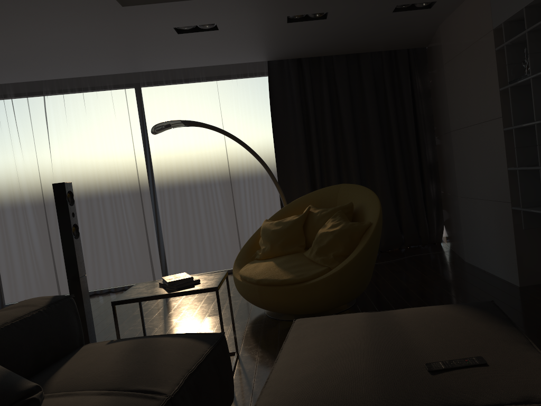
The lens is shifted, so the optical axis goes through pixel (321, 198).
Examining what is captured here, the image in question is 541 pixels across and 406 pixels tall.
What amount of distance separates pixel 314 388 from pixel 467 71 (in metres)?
3.54

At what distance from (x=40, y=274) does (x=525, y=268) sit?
5.29 meters

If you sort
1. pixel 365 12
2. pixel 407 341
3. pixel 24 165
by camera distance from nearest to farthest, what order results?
pixel 407 341 < pixel 365 12 < pixel 24 165

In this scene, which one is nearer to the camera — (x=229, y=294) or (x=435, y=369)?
(x=435, y=369)

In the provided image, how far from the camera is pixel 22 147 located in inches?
214

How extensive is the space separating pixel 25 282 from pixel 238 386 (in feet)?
13.8

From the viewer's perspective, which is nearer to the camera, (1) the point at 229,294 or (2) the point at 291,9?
(1) the point at 229,294

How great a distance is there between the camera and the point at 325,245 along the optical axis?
366 centimetres

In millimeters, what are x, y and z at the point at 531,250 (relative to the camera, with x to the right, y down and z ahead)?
(1727, 431, 3821)

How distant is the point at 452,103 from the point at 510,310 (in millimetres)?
2296

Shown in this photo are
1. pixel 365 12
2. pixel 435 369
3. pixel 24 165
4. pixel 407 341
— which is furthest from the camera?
pixel 24 165

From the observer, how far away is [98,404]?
5.33ft

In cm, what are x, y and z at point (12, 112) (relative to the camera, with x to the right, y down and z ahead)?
(-361, -100, 543)

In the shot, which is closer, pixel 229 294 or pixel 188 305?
pixel 229 294

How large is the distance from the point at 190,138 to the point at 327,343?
438 centimetres

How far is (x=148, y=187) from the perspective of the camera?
226 inches

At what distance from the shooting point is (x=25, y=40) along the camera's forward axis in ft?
12.4

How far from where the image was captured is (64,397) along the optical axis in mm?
1707

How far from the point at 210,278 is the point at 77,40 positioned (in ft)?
8.27

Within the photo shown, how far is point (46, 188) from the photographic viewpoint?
5503mm

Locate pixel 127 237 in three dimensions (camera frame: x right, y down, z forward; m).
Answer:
(-2.38, 0.48, 5.71)

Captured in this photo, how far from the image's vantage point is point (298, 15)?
3.99 meters

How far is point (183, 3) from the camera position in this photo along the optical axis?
3.43m
